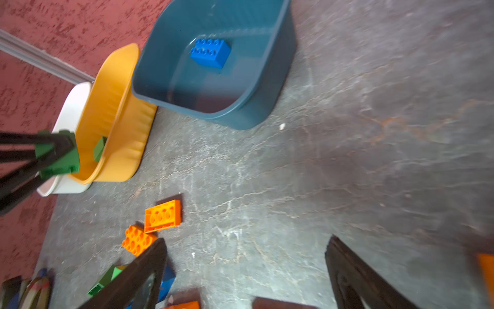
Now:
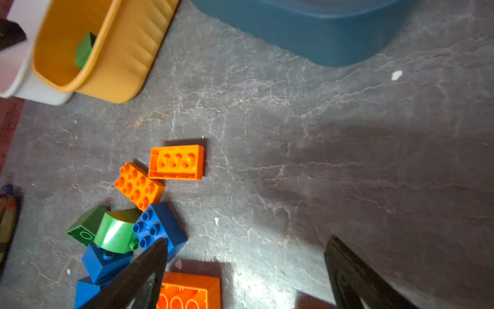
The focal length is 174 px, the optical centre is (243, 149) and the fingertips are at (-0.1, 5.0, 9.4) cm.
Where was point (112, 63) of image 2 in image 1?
[116, 155]
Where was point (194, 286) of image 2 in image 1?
out of view
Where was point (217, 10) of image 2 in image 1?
[177, 109]
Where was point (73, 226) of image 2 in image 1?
[93, 287]
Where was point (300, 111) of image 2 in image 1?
[234, 161]
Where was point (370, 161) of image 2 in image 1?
[277, 185]
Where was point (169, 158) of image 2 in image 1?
[157, 214]
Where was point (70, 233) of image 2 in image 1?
[90, 292]
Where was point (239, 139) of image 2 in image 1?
[201, 189]
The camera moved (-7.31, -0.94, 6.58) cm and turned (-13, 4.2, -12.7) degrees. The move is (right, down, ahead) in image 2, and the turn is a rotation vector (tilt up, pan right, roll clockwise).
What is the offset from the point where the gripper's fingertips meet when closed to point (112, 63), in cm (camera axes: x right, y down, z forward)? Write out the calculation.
Same point in image 1: (116, 155)
Lens distortion: small, but non-square pixels can throw off triangulation
Depth by eye ≈ 18.7 cm
Right of the camera ≈ -14.2 cm
Down from the camera ≈ -8.7 cm
From the fingertips = (right, down, depth) - fingertips = (-14.2, -8.7, 18.7) - (-0.1, 5.0, 9.4) = (-14.1, -13.7, 9.3) cm
Would closing now pinch that exact spot? no
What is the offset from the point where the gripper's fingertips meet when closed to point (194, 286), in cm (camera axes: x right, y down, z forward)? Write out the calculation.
Same point in image 1: out of view, so can't triangulate
Depth by eye ≈ 14.5 cm
Right of the camera ≈ -4.1 cm
Down from the camera ≈ 10.7 cm
From the fingertips = (right, down, depth) - fingertips = (-4.1, 10.7, 14.5) - (-0.1, 5.0, 9.4) = (-4.0, 5.7, 5.1) cm
Would closing now pinch that exact spot? no
